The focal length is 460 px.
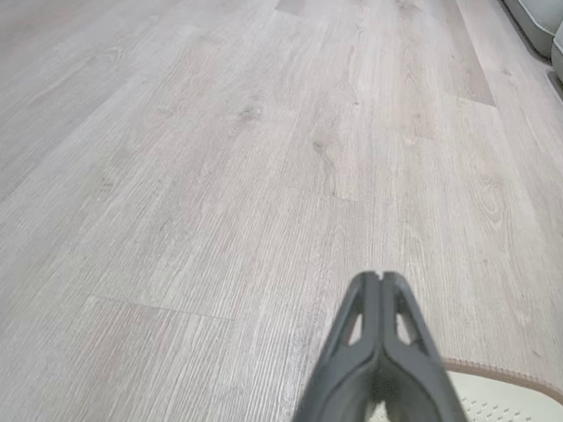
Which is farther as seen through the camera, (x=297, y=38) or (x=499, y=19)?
(x=499, y=19)

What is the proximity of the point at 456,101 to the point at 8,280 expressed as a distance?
1120 mm

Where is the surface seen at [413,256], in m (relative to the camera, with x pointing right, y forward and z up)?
(0.225, 0.765, -0.078)

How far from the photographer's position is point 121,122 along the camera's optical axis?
96.3 centimetres

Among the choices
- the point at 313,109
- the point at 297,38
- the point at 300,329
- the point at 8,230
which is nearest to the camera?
the point at 300,329

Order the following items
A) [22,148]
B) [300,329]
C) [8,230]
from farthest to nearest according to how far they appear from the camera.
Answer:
1. [22,148]
2. [8,230]
3. [300,329]

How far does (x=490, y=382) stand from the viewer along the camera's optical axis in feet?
1.412

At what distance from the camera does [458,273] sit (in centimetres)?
74.2

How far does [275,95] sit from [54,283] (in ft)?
2.134

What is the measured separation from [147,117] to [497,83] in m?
1.093

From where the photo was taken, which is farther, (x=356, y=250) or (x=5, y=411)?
(x=356, y=250)

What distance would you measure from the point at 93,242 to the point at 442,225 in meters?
0.578

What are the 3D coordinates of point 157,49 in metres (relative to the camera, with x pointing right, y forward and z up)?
(-0.294, 1.220, 0.394)

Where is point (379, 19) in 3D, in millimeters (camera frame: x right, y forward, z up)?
(366, 1709, 729)

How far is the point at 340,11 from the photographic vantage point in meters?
1.675

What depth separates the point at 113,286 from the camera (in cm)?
66.9

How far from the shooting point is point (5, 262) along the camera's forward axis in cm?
68.7

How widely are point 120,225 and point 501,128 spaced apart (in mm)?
978

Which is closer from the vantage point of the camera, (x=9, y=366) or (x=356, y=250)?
(x=9, y=366)

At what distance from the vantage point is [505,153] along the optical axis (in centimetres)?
108.0

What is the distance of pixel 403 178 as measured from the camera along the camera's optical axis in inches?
36.98

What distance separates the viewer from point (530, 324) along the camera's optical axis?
0.666 meters

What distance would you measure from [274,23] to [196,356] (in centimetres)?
116.7
